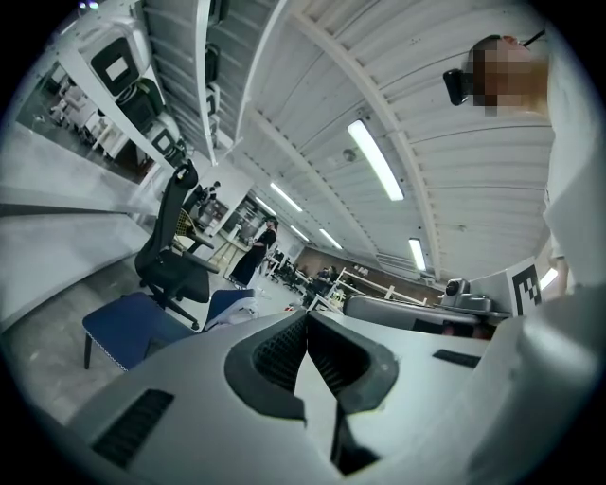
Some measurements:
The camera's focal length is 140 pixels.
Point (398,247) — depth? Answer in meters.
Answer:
3.498 meters
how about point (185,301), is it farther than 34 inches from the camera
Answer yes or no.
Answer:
Yes
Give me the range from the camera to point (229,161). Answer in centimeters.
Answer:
413.3 centimeters
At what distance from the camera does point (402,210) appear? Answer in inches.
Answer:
92.3 inches
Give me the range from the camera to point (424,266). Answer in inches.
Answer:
104.5 inches
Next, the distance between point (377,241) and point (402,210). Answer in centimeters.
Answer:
174.0 centimeters
